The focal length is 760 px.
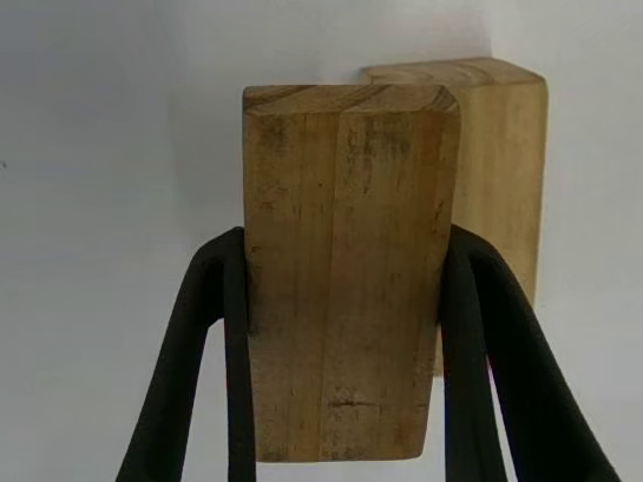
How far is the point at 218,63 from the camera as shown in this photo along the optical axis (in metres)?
0.220

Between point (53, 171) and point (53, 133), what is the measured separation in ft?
0.036

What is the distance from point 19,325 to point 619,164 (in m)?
0.200

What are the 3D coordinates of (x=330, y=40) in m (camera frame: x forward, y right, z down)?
(0.226, 0.002, -0.058)

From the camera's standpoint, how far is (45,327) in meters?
0.233

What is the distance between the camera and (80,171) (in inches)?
8.71

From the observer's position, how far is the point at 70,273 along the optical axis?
0.753ft

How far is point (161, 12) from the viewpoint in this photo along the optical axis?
213 mm

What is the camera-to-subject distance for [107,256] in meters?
0.230

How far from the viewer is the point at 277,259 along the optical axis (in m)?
0.137

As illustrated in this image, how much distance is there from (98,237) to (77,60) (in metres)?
0.052

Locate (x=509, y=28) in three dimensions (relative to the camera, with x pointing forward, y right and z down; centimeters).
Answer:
(23.6, 5.5, -6.3)

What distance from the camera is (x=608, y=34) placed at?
9.56 inches

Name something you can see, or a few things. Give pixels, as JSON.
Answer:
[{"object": "flat slab", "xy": [343, 261]}, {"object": "thick pale block", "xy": [497, 154]}]

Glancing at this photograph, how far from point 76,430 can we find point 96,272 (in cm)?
5.7
